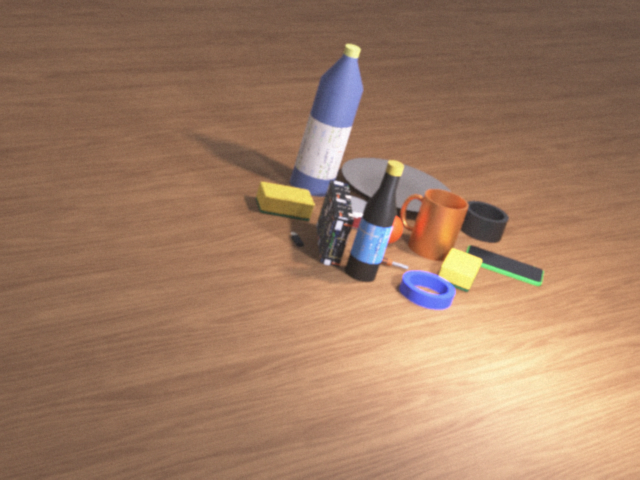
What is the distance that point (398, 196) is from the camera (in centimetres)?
355.2

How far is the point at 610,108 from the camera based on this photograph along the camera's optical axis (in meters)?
4.539

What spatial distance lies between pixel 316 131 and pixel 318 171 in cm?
8.4

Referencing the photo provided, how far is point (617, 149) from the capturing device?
167.19 inches

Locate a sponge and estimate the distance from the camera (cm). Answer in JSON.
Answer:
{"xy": [460, 269], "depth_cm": 322.9}

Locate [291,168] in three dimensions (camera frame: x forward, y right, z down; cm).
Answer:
(353.5, -5.9, -14.9)

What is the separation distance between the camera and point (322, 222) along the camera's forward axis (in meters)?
3.244

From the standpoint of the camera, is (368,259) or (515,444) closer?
(515,444)

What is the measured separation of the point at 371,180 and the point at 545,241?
1.273 ft

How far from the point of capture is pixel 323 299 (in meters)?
3.029

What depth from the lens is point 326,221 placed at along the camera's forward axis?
3.201m

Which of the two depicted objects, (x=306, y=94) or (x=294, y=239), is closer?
(x=294, y=239)

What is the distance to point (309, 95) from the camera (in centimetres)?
396.6

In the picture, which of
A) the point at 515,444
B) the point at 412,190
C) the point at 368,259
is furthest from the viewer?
the point at 412,190

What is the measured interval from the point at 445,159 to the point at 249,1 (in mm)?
920

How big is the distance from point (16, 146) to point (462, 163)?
1.085 meters

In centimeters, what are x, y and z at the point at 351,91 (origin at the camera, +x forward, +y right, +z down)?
(334.8, 6.2, -29.3)

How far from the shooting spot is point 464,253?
330.3cm
